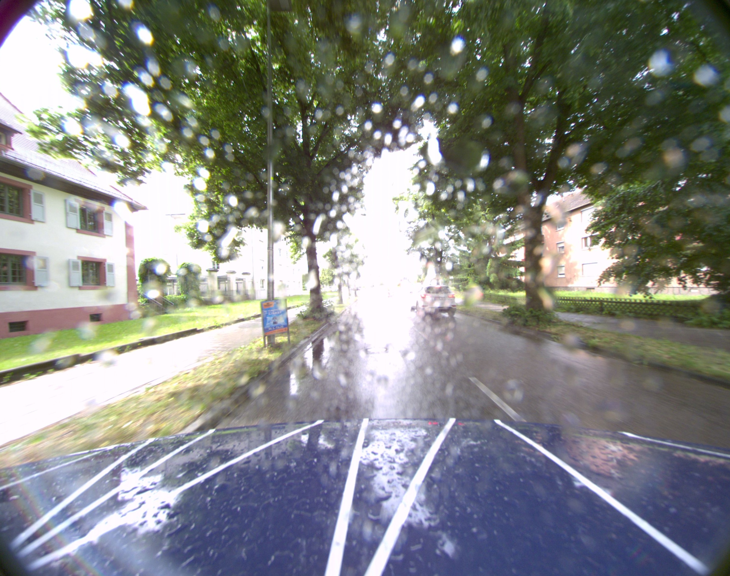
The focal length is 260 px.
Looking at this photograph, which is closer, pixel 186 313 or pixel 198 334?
pixel 198 334

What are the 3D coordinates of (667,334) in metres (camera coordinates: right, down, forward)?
(8.47, 1.23, 7.20)

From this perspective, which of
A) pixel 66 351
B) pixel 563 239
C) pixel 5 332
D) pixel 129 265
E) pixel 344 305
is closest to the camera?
pixel 66 351

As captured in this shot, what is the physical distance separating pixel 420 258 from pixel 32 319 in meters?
22.5

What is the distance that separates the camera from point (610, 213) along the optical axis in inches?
491

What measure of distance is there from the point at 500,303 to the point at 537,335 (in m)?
11.7

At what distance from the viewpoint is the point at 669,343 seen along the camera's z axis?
6.39 meters

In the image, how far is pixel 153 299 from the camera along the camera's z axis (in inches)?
703

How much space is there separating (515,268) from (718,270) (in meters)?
23.4

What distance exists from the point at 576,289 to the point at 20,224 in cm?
4140

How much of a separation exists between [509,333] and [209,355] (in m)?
9.70

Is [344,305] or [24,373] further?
[344,305]

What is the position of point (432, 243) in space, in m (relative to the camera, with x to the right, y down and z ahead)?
(5.85, -4.21, 22.72)

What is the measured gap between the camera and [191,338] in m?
8.60

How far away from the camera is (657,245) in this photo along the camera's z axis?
1097cm

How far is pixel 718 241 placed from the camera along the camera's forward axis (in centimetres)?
788

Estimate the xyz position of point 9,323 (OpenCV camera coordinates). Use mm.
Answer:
(-14850, 1371, 10680)

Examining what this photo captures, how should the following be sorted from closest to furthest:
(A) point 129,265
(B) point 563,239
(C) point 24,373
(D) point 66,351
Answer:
(C) point 24,373
(D) point 66,351
(A) point 129,265
(B) point 563,239

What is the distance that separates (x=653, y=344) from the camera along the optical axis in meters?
6.07

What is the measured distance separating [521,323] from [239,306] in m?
20.9

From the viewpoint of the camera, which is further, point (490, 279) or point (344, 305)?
point (490, 279)

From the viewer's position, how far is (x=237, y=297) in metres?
28.8

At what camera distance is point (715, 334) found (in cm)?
695
